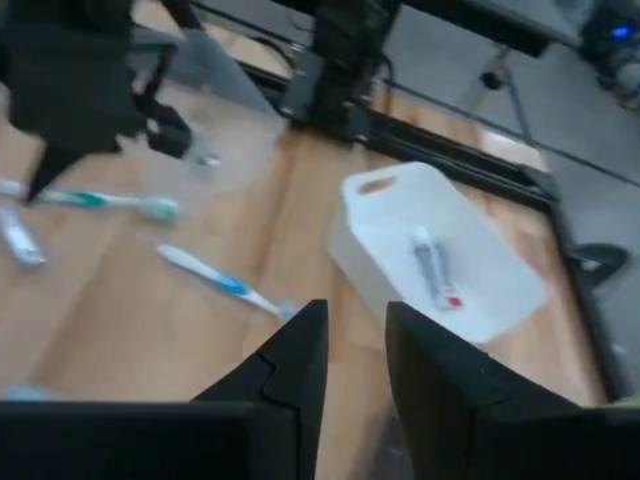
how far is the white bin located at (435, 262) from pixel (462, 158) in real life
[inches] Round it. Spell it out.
Ten inches
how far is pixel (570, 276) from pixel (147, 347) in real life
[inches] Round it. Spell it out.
Twenty inches
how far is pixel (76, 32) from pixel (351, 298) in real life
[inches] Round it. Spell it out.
Twelve inches
